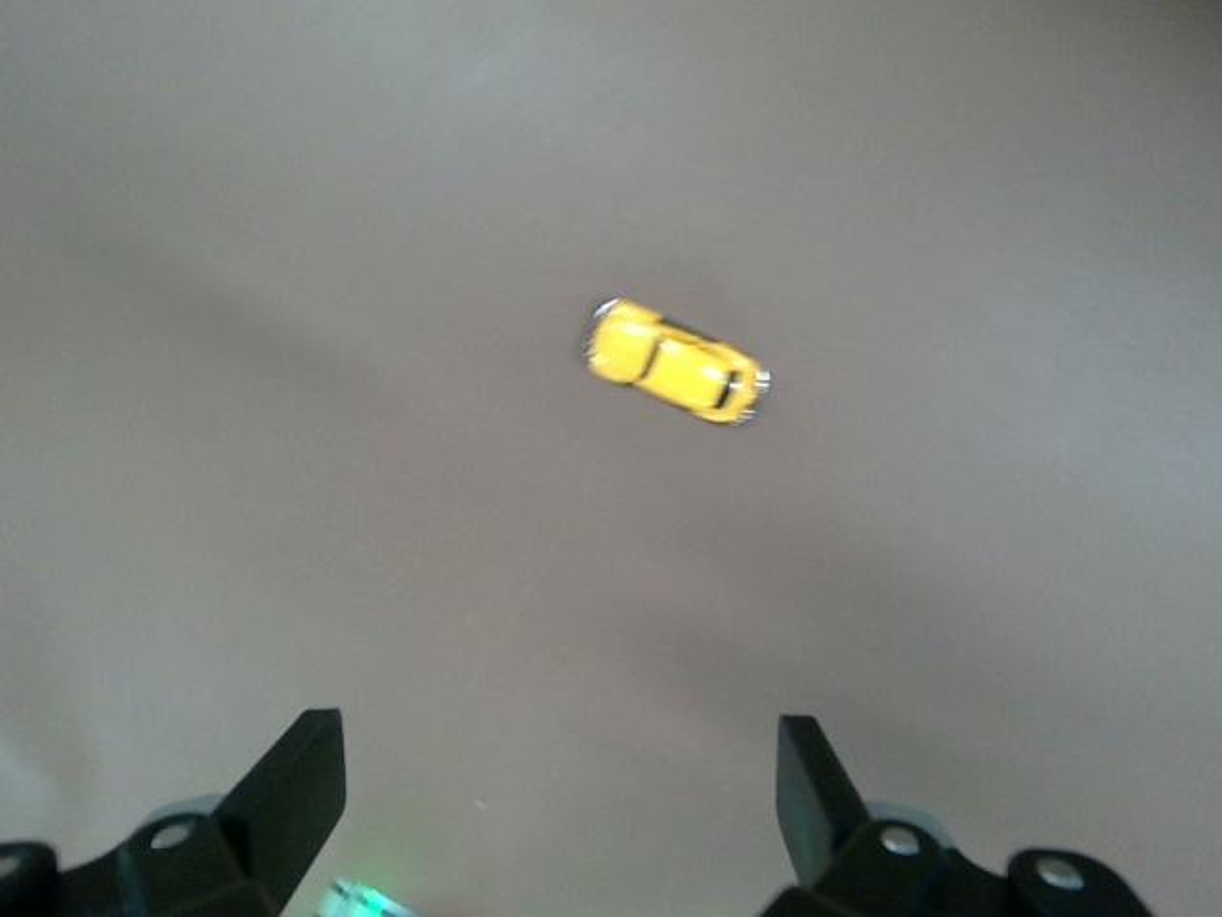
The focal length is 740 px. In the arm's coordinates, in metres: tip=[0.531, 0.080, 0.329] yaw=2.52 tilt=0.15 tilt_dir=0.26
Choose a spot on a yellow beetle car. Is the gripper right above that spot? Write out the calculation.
Yellow beetle car: at (638, 348)
Where the gripper would land: (642, 436)
Error right in the image ≈ 0.001 m
Error up in the image ≈ 0.059 m
Image right, in the arm's axes = (cos(yaw), sin(yaw)) = (cos(2.52), sin(2.52)) = (-0.813, 0.582)
Image up, in the arm's axes = (-sin(yaw), cos(yaw)) = (-0.582, -0.813)
Move = error right × image right + error up × image up = 0.001 × (-0.813, 0.582) + 0.059 × (-0.582, -0.813) = (-0.035, -0.047) m
Target = tip + move = (0.531, 0.080) + (-0.035, -0.047) = (0.496, 0.033) m
Distance to move = √((-0.035)² + (-0.047)²) = 0.059 m
Lined up (within 0.02 m)? 0.059 ≥ 0.02, so no
